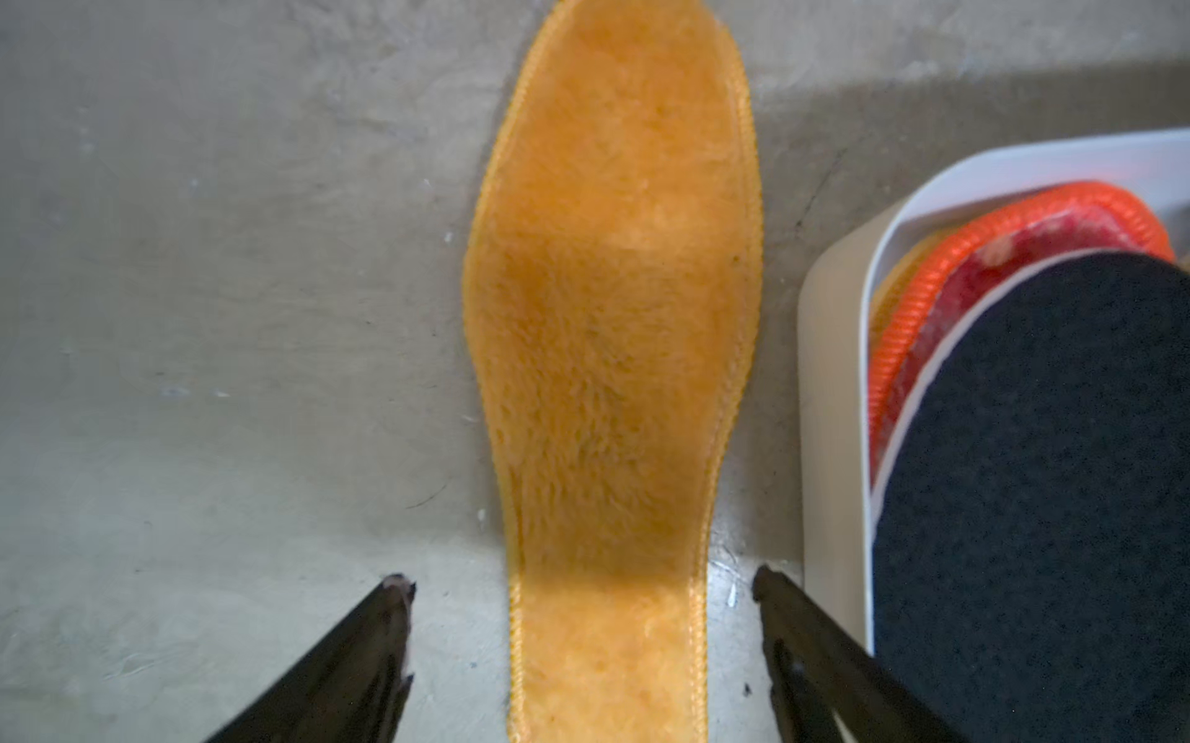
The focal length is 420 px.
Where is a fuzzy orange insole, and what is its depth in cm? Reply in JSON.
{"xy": [612, 322], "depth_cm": 11.2}
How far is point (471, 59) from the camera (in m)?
0.111
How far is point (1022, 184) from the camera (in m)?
0.088
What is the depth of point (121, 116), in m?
0.113
